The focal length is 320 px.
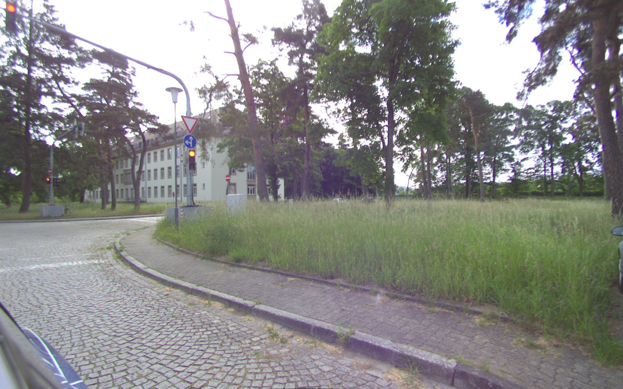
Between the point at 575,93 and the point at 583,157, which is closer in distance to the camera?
the point at 575,93

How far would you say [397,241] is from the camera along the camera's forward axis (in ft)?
17.3

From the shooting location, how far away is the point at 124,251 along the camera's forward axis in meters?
9.34

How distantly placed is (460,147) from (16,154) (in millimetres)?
54209

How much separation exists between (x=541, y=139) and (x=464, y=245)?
309 ft

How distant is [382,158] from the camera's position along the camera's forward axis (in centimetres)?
2310

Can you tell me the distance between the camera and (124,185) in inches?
2996

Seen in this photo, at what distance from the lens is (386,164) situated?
22.7 m

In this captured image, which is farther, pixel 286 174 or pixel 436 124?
pixel 286 174

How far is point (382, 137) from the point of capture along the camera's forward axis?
21.5 meters

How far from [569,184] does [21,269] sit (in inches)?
3937

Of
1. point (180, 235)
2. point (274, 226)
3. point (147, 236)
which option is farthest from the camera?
point (147, 236)

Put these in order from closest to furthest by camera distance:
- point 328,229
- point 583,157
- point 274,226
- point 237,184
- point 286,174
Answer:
point 328,229, point 274,226, point 286,174, point 237,184, point 583,157

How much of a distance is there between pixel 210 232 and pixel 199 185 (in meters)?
48.7

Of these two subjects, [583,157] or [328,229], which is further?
[583,157]

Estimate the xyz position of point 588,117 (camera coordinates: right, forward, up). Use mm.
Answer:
(37314, 42862, 9825)

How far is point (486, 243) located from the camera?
454 cm

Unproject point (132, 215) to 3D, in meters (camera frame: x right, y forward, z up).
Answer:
(-16.69, 30.98, -2.01)

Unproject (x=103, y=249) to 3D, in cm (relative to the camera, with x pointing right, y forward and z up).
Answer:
(-663, 1059, -177)

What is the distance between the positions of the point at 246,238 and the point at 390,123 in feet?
51.8

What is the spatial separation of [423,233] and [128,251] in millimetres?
8207

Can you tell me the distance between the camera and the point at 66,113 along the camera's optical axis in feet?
116

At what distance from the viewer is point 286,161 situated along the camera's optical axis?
1202 inches
